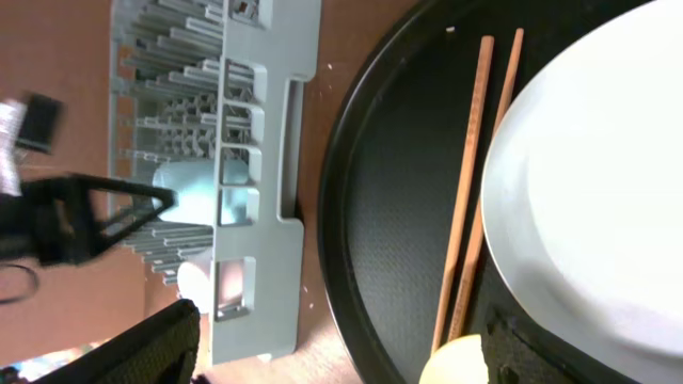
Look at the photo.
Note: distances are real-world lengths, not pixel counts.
(1) Tell me the distance between point (653,196) and point (476,136).
Solution: Roughly 100 millimetres
(2) how far between point (375,26) and point (498,197)
Solution: Roughly 194 millimetres
(3) I'd like the distance from the camera to point (375,26).
Solution: Roughly 314 millimetres
(4) Need depth of point (653,196) from the camera.
Solution: Roughly 175 millimetres
